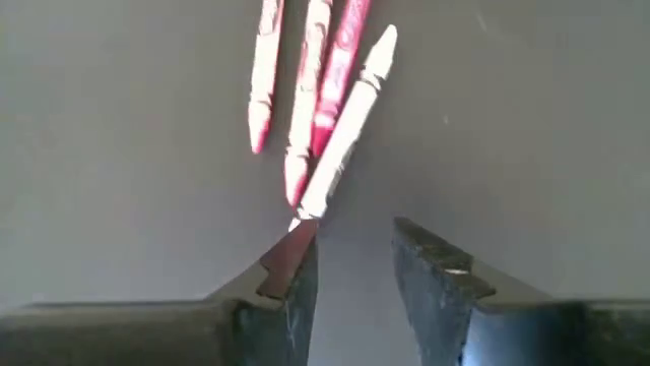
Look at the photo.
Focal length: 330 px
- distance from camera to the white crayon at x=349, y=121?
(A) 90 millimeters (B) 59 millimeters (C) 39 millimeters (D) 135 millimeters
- (D) 135 millimeters
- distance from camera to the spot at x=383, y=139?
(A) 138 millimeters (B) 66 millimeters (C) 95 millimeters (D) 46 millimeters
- (A) 138 millimeters
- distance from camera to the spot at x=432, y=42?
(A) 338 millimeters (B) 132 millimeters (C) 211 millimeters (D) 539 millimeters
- (B) 132 millimeters
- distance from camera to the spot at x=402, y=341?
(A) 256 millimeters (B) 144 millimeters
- (B) 144 millimeters
